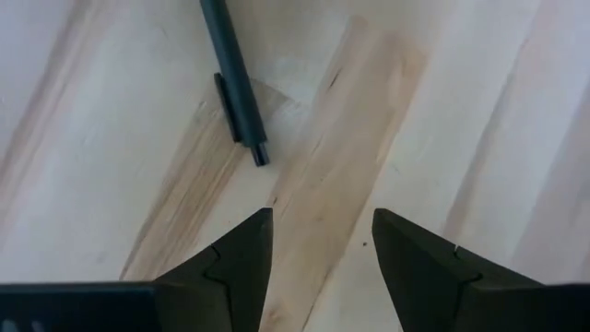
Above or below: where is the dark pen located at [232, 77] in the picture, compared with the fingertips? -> Above.
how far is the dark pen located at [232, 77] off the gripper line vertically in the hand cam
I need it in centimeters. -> Up by 4.9cm.
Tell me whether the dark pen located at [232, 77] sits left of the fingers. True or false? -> True.
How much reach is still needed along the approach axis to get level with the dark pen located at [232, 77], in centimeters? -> 3.1cm.
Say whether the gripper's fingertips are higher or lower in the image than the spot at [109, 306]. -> Higher.
